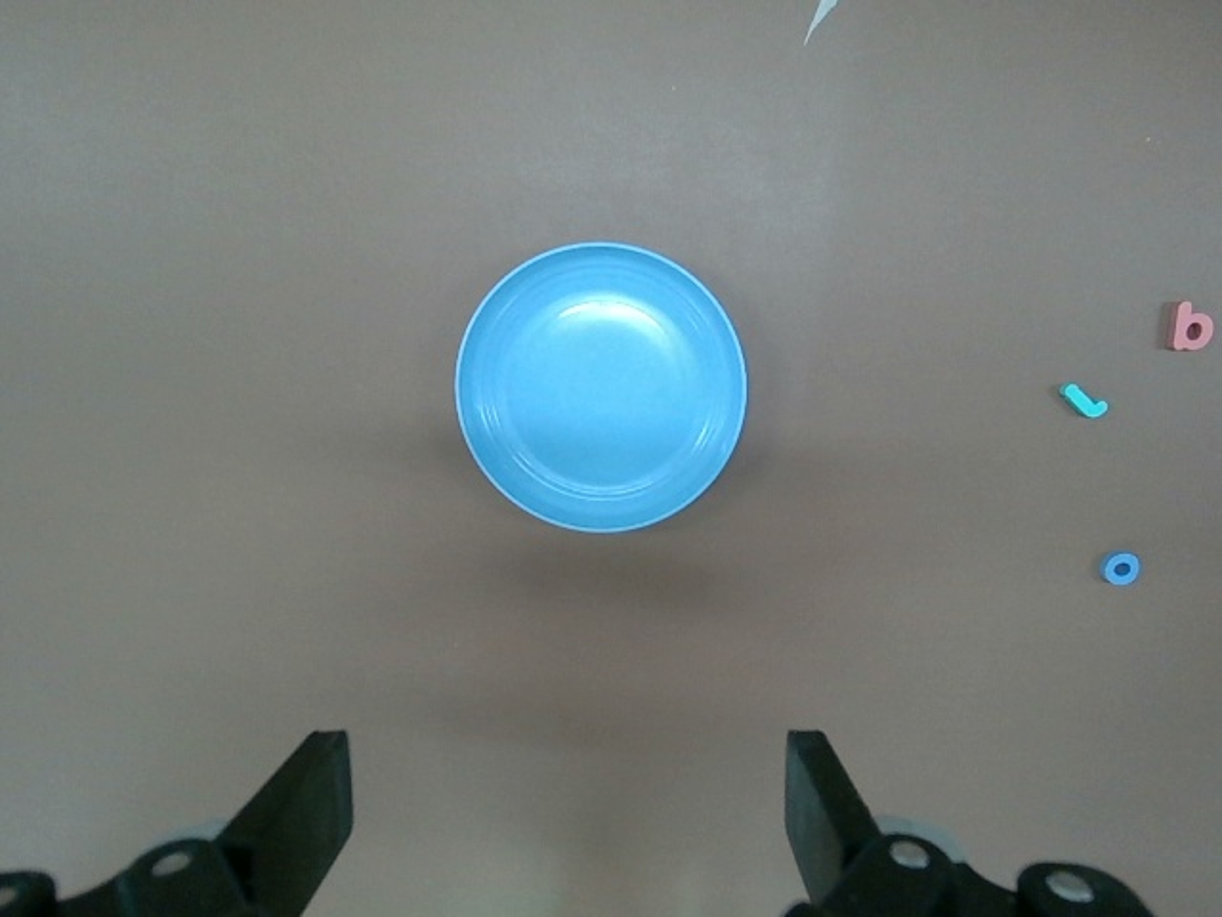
the blue plate physical width - 19.6 centimetres.
